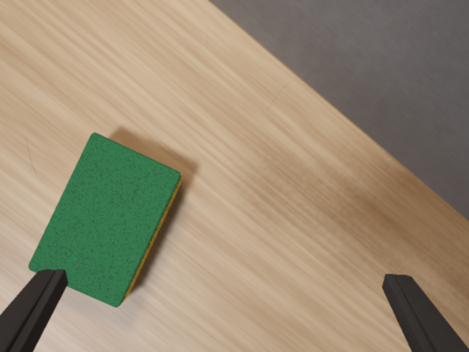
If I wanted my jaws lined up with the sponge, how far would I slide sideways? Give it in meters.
Left 0.08 m.
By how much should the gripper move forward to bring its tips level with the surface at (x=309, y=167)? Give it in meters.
Roughly 0.20 m.
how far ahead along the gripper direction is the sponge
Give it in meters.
Roughly 0.14 m.
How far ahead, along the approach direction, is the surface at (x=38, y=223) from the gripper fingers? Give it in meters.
Roughly 0.16 m.
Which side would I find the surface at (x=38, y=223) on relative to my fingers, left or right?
Left.
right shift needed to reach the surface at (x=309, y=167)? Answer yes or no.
Yes.
